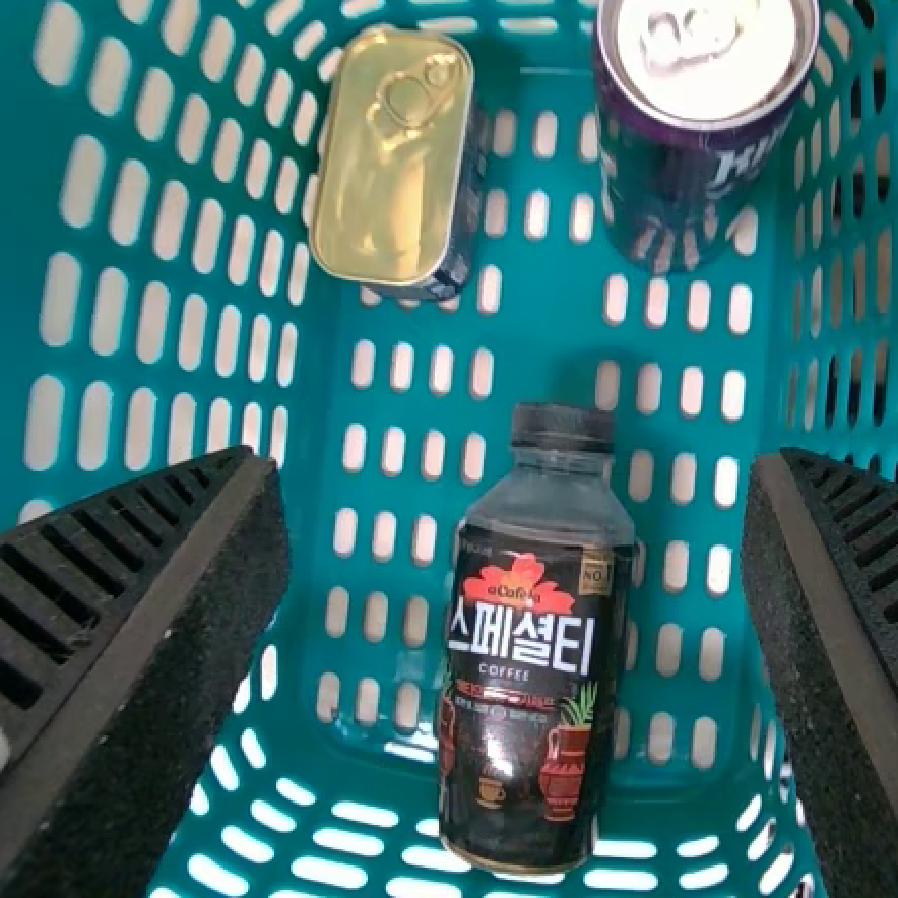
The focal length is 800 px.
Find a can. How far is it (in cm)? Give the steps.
Pixel: (706, 19)
Edges: (598, 98), (795, 98)
Size in pixels = 795 - 598 = 197 px
True size ≈ 5.0 cm
Depth = focal length · true size / size in pixels = 800 · 5.0 / 197 = 20.3 cm
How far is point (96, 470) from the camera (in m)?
0.231
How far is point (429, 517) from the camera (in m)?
0.348
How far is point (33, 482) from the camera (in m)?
0.210
